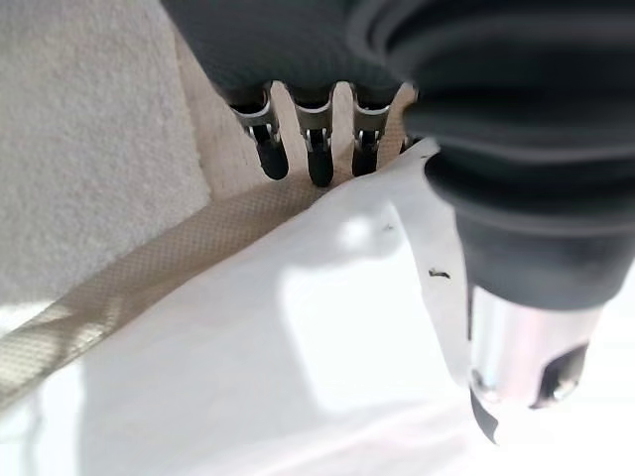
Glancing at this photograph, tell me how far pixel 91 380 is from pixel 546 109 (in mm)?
237

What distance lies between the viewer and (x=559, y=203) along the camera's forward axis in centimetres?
10.5

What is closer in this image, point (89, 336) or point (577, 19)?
point (577, 19)

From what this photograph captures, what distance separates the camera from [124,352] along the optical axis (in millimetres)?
188

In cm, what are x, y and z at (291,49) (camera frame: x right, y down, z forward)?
(-1.0, -6.1, 9.2)

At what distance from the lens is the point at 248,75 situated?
0.11m

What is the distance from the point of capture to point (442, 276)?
169 millimetres

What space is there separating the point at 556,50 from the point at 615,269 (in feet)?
0.29

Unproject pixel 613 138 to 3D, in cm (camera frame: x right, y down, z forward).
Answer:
(8.0, -3.2, 8.5)

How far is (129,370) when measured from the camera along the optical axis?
196mm

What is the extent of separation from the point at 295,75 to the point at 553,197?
0.317 feet

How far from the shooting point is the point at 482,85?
0.09 meters

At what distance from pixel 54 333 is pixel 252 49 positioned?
206 mm

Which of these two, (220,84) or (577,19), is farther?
(220,84)

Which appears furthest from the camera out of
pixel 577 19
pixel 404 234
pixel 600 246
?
pixel 404 234

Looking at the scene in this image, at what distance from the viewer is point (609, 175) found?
3.87 inches

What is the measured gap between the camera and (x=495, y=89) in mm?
92

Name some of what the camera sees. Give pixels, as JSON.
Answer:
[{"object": "beige band", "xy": [128, 287]}, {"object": "white cloth", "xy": [298, 357]}]
